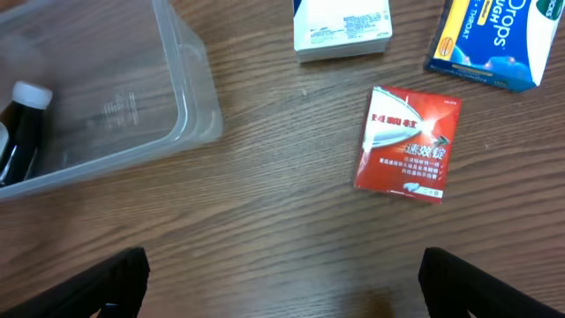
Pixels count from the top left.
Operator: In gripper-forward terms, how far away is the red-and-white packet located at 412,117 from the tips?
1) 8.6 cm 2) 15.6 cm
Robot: 2)
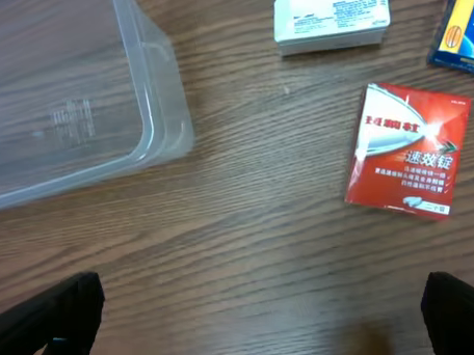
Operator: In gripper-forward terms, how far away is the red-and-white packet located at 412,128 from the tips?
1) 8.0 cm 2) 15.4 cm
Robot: 2)
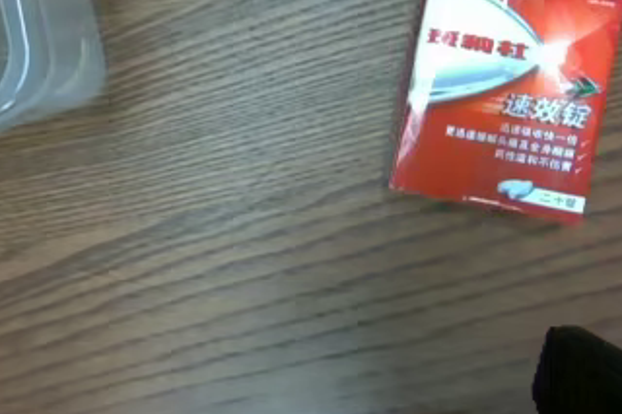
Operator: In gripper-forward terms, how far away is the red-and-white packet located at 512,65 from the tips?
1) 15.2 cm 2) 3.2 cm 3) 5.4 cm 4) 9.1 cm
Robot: 1)
